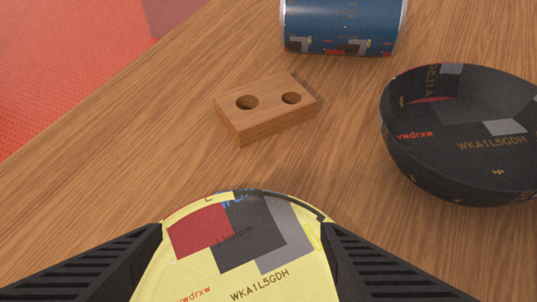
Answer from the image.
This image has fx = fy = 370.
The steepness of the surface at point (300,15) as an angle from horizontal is 66 deg.
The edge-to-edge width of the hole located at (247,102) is 19 mm.
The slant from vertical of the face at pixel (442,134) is 90 deg.
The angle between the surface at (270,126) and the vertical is 0 deg.
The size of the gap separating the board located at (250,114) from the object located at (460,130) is 50 mm.
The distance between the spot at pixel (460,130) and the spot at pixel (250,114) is 163 mm.
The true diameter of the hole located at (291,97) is 17 mm.
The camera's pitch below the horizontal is 47 deg.
